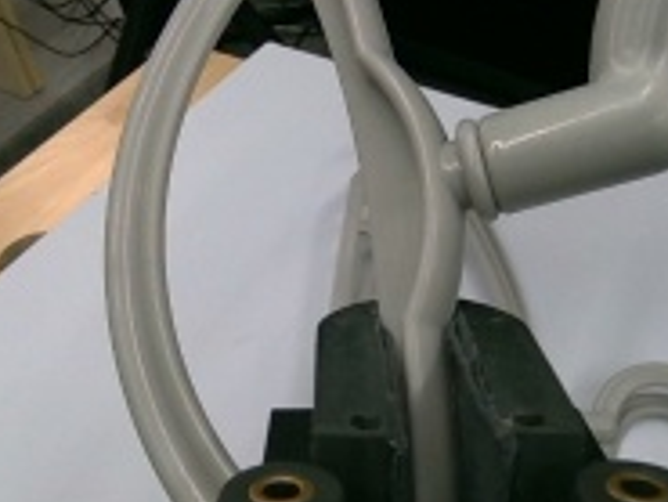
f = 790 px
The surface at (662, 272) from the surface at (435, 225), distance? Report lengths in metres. 0.372m.
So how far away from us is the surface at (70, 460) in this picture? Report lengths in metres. 0.379m.
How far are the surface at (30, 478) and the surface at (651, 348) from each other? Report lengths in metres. 0.317m.
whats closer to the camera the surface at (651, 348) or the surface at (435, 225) The surface at (435, 225).
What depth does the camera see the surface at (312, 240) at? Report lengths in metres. 0.470m.
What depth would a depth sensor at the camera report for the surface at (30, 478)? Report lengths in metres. 0.374m.
